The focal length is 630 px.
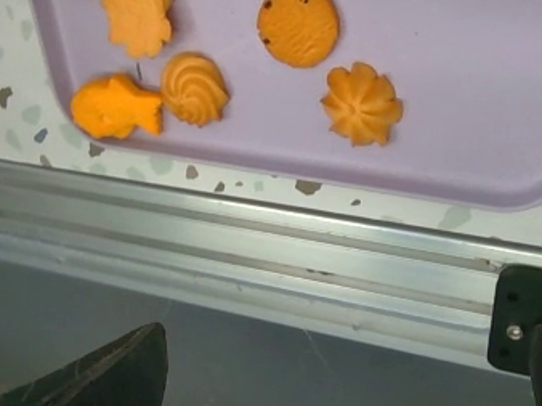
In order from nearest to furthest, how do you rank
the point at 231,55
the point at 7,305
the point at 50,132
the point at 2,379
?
the point at 231,55
the point at 50,132
the point at 7,305
the point at 2,379

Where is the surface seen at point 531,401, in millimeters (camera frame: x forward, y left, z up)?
(364, -161, -123)

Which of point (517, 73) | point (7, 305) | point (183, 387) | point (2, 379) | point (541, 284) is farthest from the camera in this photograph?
point (2, 379)

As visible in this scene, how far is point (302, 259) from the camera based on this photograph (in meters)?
0.397

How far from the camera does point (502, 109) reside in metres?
0.298

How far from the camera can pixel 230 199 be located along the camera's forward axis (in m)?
0.405

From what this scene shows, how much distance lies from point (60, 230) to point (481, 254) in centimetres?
30.9

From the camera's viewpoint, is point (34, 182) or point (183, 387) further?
point (183, 387)

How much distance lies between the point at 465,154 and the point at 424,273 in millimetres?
81

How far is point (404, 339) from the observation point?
387 millimetres

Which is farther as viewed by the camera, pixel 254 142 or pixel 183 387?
pixel 183 387

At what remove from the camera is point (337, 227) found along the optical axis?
0.375 metres

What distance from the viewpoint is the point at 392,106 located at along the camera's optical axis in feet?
1.047

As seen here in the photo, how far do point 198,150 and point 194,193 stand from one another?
0.035 metres

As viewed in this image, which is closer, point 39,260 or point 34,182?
point 34,182

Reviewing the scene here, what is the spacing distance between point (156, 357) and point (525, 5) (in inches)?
8.87

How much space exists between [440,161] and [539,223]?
0.062 metres

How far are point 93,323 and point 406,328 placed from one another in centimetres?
26.6

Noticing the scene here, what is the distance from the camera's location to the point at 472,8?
28.5cm

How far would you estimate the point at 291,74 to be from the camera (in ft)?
1.121

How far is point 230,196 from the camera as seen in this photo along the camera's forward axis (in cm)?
40.6

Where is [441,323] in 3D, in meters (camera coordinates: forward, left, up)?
(0.370, -0.104, -0.073)

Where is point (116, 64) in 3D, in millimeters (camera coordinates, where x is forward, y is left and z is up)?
(392, 89, 80)
